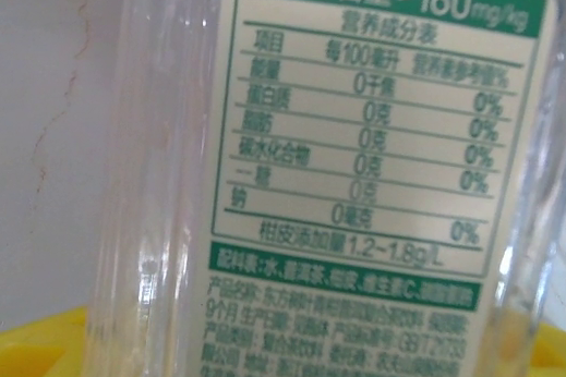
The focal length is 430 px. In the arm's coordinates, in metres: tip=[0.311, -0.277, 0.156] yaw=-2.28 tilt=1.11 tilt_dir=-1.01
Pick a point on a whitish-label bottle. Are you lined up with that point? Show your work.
Whitish-label bottle: at (347, 167)
Spot straight below the gripper: (267, 314)
Offset right in the image ~ -0.021 m (measured parallel to the ground, though from here the point appears right of the landing spot)
Offset up in the image ~ 0.003 m
Image right, in the arm's axes = (cos(yaw), sin(yaw)) = (cos(-2.28), sin(-2.28)) = (-0.651, -0.759)
Image up, in the arm's axes = (-sin(yaw), cos(yaw)) = (0.759, -0.651)
Move = offset right * image right + offset up * image up = -0.021 * (-0.651, -0.759) + 0.003 * (0.759, -0.651) = (0.016, 0.014) m
Goal = tip + move = (0.311, -0.277) + (0.016, 0.014) = (0.327, -0.263) m
Length of the move = sqrt(0.016**2 + 0.014**2) = 0.021 m
Lined up (within 0.02 m)? 0.021 >= 0.02, so no
